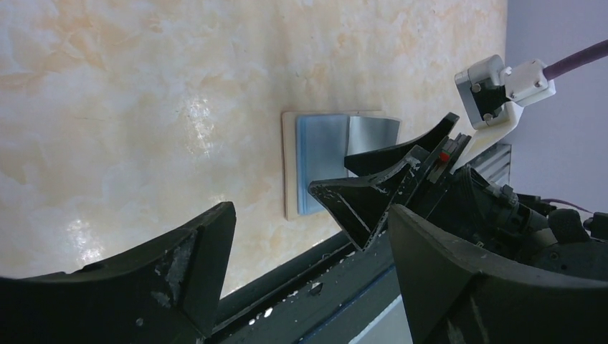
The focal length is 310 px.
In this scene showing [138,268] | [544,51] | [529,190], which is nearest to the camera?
[138,268]

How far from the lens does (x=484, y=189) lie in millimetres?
228

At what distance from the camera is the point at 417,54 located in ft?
1.38

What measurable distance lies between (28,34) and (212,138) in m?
0.12

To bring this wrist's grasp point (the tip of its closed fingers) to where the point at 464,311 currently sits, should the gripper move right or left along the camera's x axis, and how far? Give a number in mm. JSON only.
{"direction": "right", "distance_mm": 38}

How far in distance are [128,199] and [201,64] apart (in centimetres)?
10.9

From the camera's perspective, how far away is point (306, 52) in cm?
29.2

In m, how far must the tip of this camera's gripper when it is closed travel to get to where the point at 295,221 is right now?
0.17

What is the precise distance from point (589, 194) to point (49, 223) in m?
0.90

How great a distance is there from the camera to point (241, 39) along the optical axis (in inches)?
9.69

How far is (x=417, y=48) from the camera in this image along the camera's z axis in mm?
420

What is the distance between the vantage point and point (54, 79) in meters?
0.17

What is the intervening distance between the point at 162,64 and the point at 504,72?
222mm

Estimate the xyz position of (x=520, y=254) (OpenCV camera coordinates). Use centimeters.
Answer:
(13.3, 5.2, 19.3)

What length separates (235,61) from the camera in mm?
245

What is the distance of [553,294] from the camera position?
0.155ft

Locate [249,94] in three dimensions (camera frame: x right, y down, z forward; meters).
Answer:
(-0.049, -0.065, 0.258)

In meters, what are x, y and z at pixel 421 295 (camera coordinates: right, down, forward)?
(0.038, 0.042, 0.104)

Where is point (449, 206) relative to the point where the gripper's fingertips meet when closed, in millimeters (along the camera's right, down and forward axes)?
(103, 6, 76)

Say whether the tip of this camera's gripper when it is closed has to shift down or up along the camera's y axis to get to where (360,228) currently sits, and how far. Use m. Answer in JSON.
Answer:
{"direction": "down", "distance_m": 0.029}

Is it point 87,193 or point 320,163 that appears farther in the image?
point 320,163

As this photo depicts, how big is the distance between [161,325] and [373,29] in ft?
1.18

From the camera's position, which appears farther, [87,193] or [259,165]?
[259,165]

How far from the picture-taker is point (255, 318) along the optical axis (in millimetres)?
291

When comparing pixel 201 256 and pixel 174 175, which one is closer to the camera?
pixel 201 256

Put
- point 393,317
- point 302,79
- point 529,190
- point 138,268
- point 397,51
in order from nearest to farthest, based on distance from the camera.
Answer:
1. point 138,268
2. point 302,79
3. point 397,51
4. point 393,317
5. point 529,190

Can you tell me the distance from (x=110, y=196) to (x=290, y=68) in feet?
0.58
